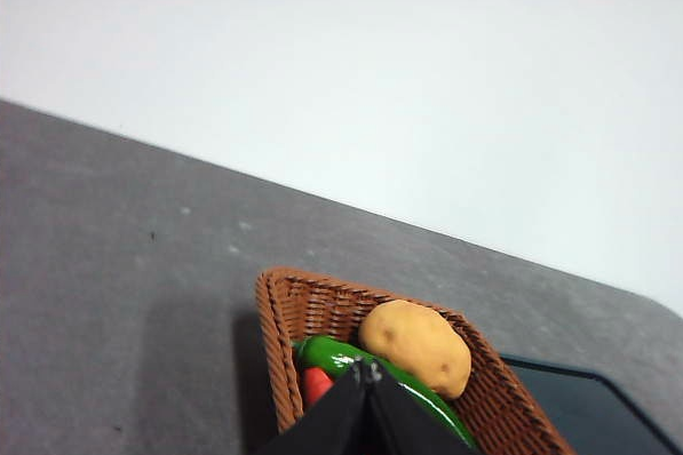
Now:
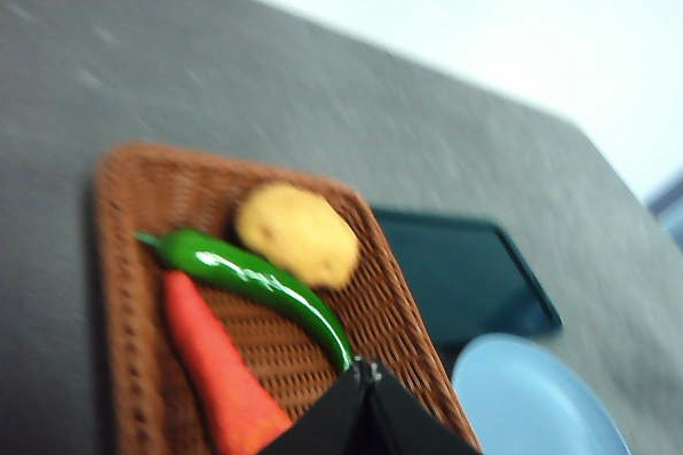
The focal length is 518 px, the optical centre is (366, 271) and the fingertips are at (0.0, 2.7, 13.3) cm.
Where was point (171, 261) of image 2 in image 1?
[309, 360]
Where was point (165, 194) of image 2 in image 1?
[303, 311]
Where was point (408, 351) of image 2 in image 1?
[541, 450]
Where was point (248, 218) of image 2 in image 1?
[372, 325]
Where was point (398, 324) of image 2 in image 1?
[524, 425]
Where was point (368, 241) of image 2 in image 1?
[481, 355]
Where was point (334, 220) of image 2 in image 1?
[448, 326]
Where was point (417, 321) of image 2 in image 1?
[543, 421]
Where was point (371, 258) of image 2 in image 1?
[486, 370]
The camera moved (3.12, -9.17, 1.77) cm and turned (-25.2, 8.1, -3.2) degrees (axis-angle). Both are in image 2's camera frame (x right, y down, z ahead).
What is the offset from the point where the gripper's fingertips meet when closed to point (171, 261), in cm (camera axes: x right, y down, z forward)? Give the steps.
In image 1: (309, 360)
Lens distortion: small
Corrected for the turn = (309, 360) rotated by (25.2, -8.1, 3.2) degrees = (231, 121)
Disparity in y = 121 − 261 = -140 px
Pixels from centre = 121 − 271 = -150 px
Depth = (focal length × move down − pixels from centre × move ahead) / disparity = (518 × (-9.17) − (-150) × 1.77) / (-140) = (-4750.06 − (-265.5)) / (-140) = -4484.56 / (-140) = 32.0 cm
Right of the camera = (x − centre x) × depth / focal length = (171 − 366) × 32.0 / 518 = -12.0 cm
Down from the camera = (y − centre y) × depth / focal length = (261 − 271) × 32.0 / 518 = -0.6 cm
Offset = (right, down, depth) − fingertips = (-12.0, -0.6, 32.0) − (0.0, 2.7, 13.3) = (-12.0, -3.3, 18.7) cm
Between the fingers? no
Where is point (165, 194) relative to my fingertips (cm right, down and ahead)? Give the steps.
In image 1: (303, 311)
Lens distortion: small
Corrected for the turn = (303, 311) rotated by (25.2, -8.1, 3.2) degrees = (223, 65)
Disparity in y = 65 − 194 = -129 px
Pixels from centre = 65 − 271 = -206 px
Depth = (focal length × move down − pixels from centre × move ahead) / disparity = (518 × (-9.17) − (-206) × 1.77) / (-129) = (-4750.06 − (-364.62)) / (-129) = -4385.44 / (-129) = 34.0 cm
Right of the camera = (x − centre x) × depth / focal length = (165 − 366) × 34.0 / 518 = -13.2 cm
Down from the camera = (y − centre y) × depth / focal length = (194 − 271) × 34.0 / 518 = -5.1 cm
Offset = (right, down, depth) − fingertips = (-13.2, -5.1, 34.0) − (0.0, 2.7, 13.3) = (-13.2, -7.8, 20.7) cm
Between the fingers? no
